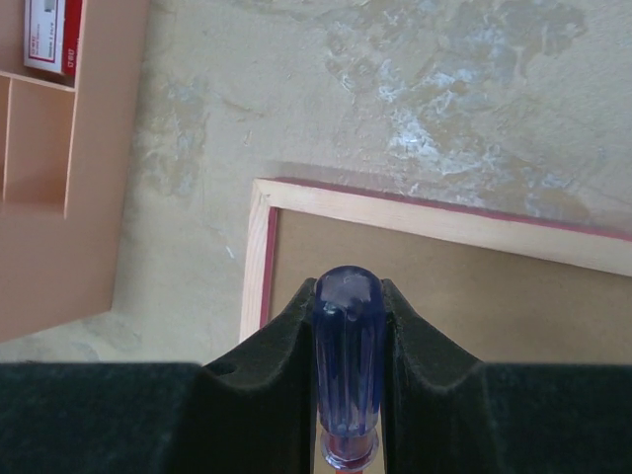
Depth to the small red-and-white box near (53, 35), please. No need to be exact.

Approximately 11 inches

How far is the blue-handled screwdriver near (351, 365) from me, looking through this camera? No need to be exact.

Approximately 4 inches

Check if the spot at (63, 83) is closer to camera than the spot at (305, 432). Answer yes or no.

No

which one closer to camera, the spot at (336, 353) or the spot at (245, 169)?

The spot at (336, 353)

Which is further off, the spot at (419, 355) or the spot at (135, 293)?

The spot at (135, 293)

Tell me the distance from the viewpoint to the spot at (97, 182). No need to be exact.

Approximately 12 inches

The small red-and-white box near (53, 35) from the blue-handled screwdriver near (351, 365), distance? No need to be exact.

Approximately 11 inches

